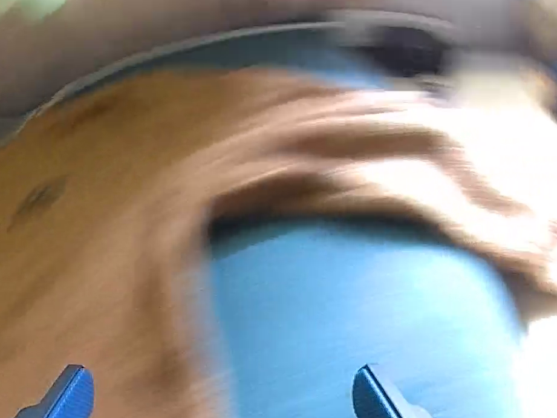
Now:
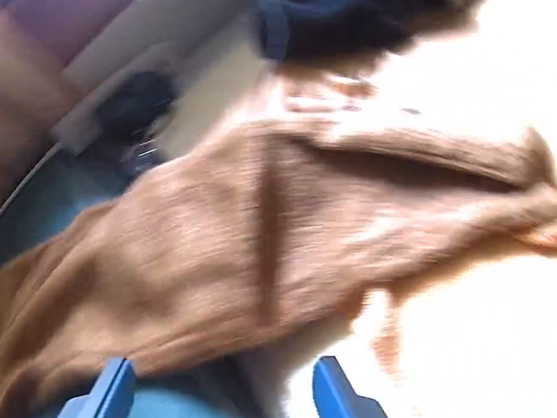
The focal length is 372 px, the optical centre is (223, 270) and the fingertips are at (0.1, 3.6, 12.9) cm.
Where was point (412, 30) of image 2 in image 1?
out of view
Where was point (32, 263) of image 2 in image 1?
[327, 92]
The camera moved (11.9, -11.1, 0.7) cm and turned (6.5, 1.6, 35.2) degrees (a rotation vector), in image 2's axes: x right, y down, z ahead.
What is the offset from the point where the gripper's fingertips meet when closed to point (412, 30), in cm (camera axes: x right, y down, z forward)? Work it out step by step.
In image 1: out of view, so can't triangulate
Depth by eye ~ 20.0 cm
Right of the camera ~ 13.5 cm
Down from the camera ~ -17.3 cm
Offset = (right, down, depth) - fingertips = (13.5, -17.3, 20.0) - (0.1, 3.6, 12.9) = (13.4, -20.9, 7.1) cm
If I closed now, would that point be between the fingertips? no
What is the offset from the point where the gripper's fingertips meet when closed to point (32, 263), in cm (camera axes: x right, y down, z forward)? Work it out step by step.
In image 1: (327, 92)
Lens distortion: too large to triangulate
Depth by eye ~ 23.0 cm
Right of the camera ~ -13.0 cm
Down from the camera ~ -0.5 cm
Offset = (right, down, depth) - fingertips = (-13.0, -0.5, 23.0) - (0.1, 3.6, 12.9) = (-13.1, -4.1, 10.1) cm
If I closed now, would that point be between the fingertips? no
